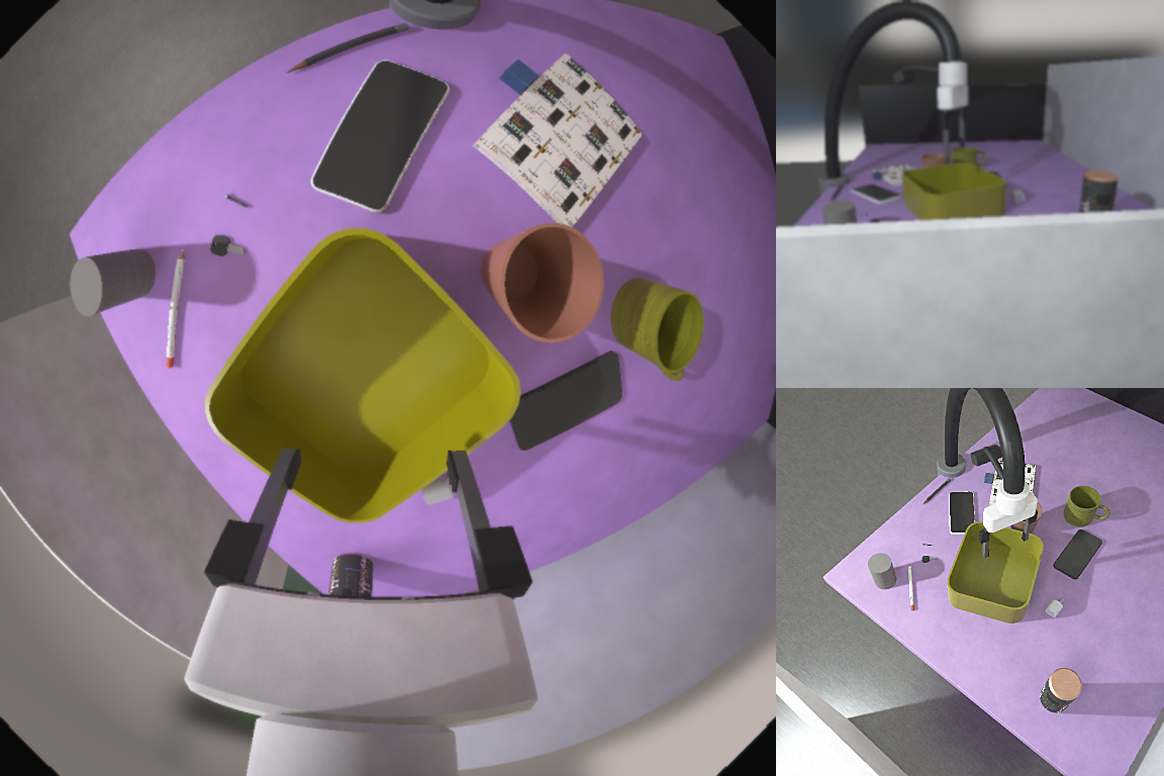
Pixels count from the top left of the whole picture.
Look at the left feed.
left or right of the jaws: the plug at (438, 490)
Right, that's it.
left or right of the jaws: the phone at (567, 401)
Right, that's it.
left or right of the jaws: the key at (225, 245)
Left, that's it.
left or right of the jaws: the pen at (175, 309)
Left, that's it.
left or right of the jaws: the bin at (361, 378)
Left, that's it.
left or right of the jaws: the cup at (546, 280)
Right, that's it.
